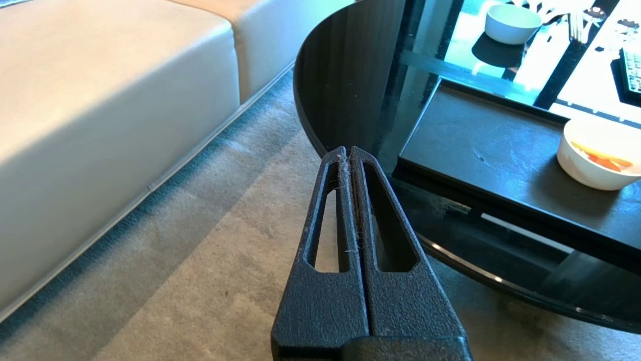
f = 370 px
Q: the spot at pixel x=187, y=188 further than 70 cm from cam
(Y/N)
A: Y
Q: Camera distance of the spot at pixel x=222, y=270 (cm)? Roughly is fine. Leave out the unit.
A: 89
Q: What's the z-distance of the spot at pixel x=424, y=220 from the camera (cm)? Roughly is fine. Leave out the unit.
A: 48
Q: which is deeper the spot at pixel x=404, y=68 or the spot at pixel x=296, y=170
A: spot at pixel x=296, y=170
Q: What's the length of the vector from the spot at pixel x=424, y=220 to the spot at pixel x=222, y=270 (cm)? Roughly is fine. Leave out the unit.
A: 58
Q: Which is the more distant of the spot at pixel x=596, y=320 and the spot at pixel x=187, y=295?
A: spot at pixel x=187, y=295
